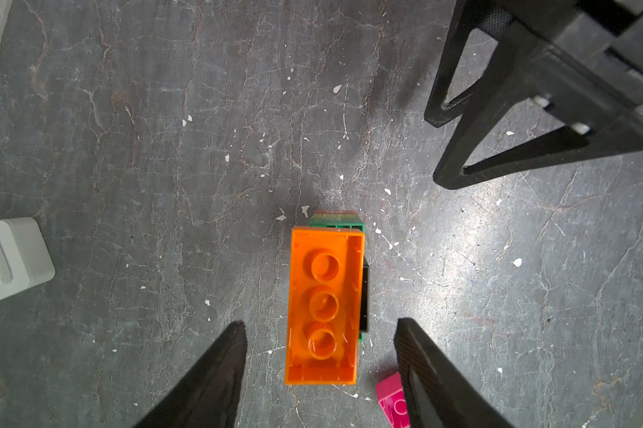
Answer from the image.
Suppose the image is a map with north at the bottom. Is the pink square brick @ [390, 394] north of the orange oblong plastic brick @ [328, 251]?
Answer:
yes
Which is nearer to bumping into the top border of the picture: the orange oblong plastic brick @ [328, 251] or the pink square brick @ [390, 394]?
Answer:
the orange oblong plastic brick
